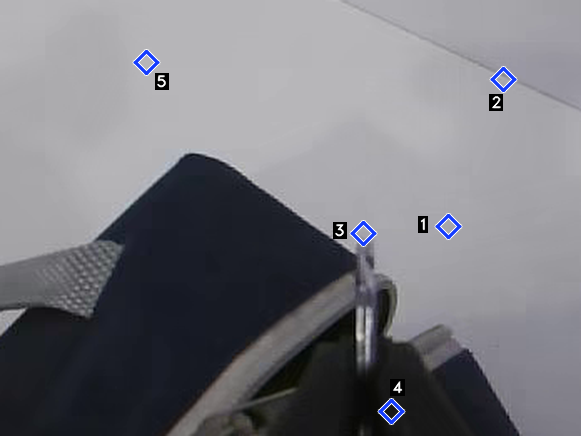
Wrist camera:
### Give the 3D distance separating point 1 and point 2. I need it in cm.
~11.7cm

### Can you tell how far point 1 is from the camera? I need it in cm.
~43.7cm

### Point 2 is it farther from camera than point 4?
Yes

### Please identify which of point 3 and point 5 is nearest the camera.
Point 3

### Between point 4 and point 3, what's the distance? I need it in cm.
~34.3cm

